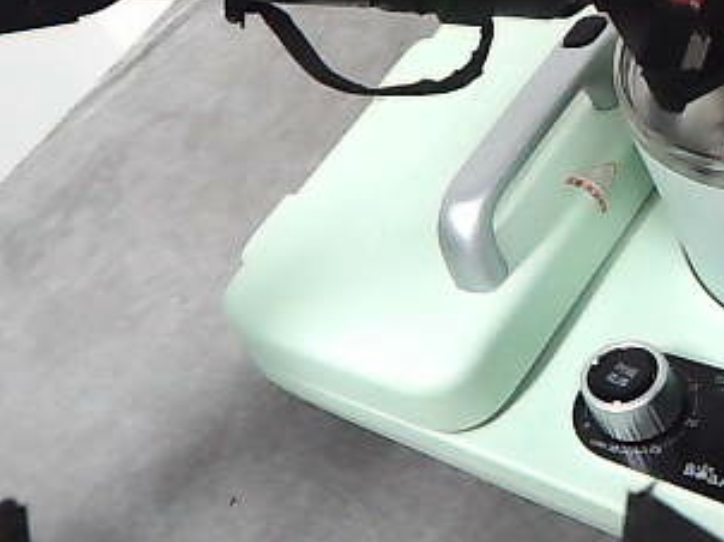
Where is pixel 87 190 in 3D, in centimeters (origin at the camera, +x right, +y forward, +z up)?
(-22.1, 86.2, 6.5)

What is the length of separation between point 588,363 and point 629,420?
0.028 metres

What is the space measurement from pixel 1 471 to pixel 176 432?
135 millimetres

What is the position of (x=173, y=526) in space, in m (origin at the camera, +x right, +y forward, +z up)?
(-0.099, 0.566, -0.135)

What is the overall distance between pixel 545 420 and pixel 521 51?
20.6 cm

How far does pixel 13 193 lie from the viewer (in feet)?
3.021

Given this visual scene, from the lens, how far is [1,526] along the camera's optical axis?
0.369ft

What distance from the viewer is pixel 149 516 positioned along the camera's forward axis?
0.579m

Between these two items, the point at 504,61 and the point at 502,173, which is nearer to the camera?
the point at 502,173

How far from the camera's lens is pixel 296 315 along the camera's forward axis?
0.493 meters

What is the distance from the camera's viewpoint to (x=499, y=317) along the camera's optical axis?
0.435 meters

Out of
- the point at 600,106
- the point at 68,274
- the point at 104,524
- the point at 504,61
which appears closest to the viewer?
the point at 600,106

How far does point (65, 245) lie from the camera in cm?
81.9

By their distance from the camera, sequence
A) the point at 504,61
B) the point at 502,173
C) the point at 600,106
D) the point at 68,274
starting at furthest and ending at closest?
the point at 68,274 → the point at 504,61 → the point at 600,106 → the point at 502,173

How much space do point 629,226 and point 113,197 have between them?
475 millimetres

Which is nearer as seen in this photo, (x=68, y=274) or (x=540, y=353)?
(x=540, y=353)

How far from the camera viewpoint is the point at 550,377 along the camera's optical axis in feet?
1.449

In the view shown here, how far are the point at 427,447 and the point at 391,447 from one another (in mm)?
70

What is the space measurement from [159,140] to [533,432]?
519 millimetres

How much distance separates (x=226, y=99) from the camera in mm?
855

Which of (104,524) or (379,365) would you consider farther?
(104,524)

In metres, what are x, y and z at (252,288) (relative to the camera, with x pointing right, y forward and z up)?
(-0.053, 0.523, -0.009)

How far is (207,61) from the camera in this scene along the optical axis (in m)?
0.915
